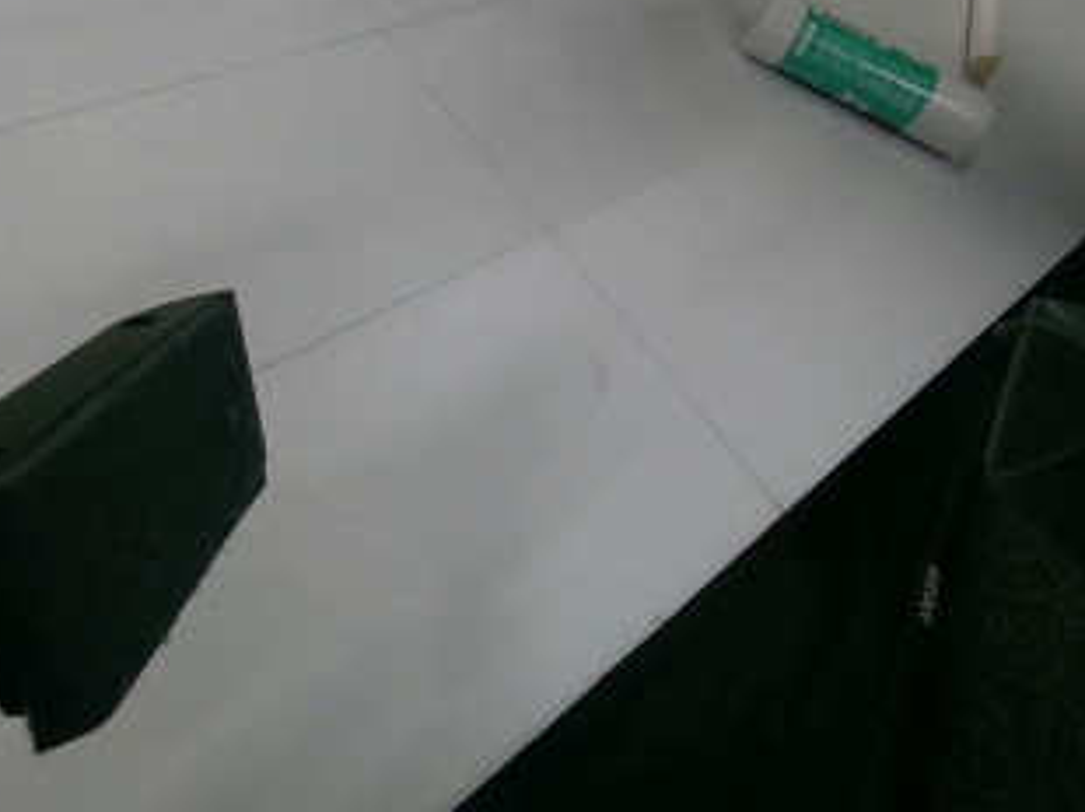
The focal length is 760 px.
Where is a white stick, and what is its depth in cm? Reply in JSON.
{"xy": [985, 54], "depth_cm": 33.3}
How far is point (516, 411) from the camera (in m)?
0.20
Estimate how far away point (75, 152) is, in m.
0.20
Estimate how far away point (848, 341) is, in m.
0.24
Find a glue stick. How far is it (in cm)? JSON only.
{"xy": [803, 43], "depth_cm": 28.2}
